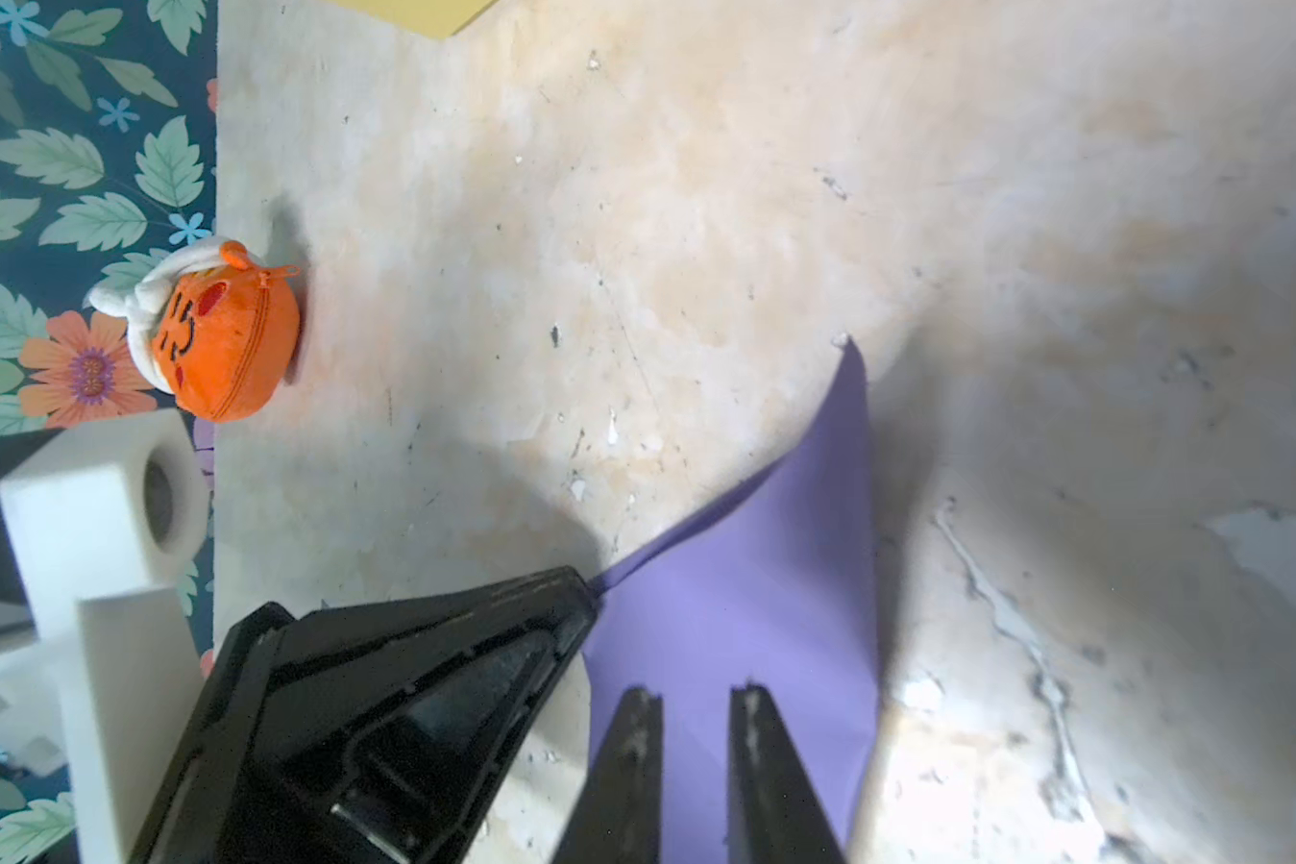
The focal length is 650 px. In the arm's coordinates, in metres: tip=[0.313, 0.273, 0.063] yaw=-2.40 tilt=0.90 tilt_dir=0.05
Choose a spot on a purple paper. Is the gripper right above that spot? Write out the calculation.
Purple paper: pixel (745, 598)
Going straight down, the gripper lands at: (860, 630)
Error right in the picture: about -0.030 m
Error up in the picture: about 0.000 m
Picture right, in the arm's axes = (cos(yaw), sin(yaw)) = (cos(-2.40), sin(-2.40)) = (-0.737, -0.675)
Picture up, in the arm's axes = (-sin(yaw), cos(yaw)) = (0.675, -0.737)
Move = error right * picture right + error up * picture up = -0.030 * (-0.737, -0.675) + 0.000 * (0.675, -0.737) = (0.022, 0.020) m
New position = tip + move = (0.313, 0.273) + (0.022, 0.020) = (0.335, 0.293) m
Length of the move = sqrt(0.022^2 + 0.020^2) = 0.030 m
Lined up (within 0.02 m)? 0.030 >= 0.02, so no
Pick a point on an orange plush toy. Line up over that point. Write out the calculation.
Orange plush toy: pixel (213, 309)
Going straight down, the gripper lands at: (860, 630)
Error right in the picture: about -0.353 m
Error up in the picture: about 0.086 m
Picture right, in the arm's axes = (cos(yaw), sin(yaw)) = (cos(-2.40), sin(-2.40)) = (-0.737, -0.675)
Picture up, in the arm's axes = (-sin(yaw), cos(yaw)) = (0.675, -0.737)
Move = error right * picture right + error up * picture up = -0.353 * (-0.737, -0.675) + 0.086 * (0.675, -0.737) = (0.318, 0.175) m
New position = tip + move = (0.313, 0.273) + (0.318, 0.175) = (0.631, 0.448) m
Length of the move = sqrt(0.318^2 + 0.175^2) = 0.363 m
Lined up before moving (within 0.02 m)? 0.363 >= 0.02, so no
